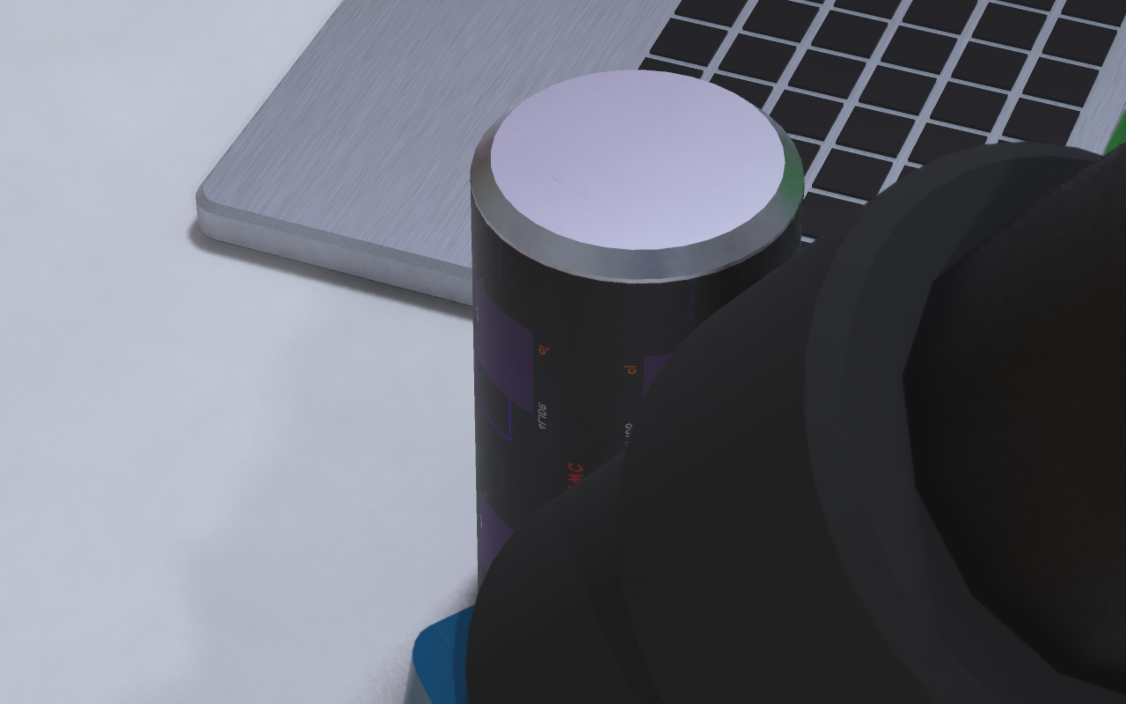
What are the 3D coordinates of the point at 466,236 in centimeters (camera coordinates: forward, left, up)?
(81.6, 2.3, 2.8)

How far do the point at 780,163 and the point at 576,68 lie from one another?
217 millimetres

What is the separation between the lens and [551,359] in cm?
65.7

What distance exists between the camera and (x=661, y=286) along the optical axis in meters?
0.639

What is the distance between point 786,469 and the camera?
0.342 metres

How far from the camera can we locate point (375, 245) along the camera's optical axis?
81.4 cm

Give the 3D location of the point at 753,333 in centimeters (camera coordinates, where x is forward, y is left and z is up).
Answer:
(35.8, -2.0, 0.2)

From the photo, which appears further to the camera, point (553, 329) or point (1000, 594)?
point (553, 329)

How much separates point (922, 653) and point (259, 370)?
0.475 meters

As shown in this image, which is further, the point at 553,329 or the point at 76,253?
the point at 76,253

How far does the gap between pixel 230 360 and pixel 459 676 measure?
0.377 meters

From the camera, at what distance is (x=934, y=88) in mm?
862

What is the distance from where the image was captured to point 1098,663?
13.22 inches

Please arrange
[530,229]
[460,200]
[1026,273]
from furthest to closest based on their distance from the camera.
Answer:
[460,200] > [530,229] > [1026,273]

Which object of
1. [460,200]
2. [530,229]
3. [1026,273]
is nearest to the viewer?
[1026,273]

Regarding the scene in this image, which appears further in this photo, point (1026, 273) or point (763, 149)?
point (763, 149)

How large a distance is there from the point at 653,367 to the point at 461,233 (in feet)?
0.567

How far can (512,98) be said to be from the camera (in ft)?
2.816

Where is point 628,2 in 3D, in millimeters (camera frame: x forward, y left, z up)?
(891, -17, 93)

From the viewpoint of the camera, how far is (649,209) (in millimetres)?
647

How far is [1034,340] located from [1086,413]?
11mm

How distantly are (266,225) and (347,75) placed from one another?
0.062 m

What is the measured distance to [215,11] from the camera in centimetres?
90.8
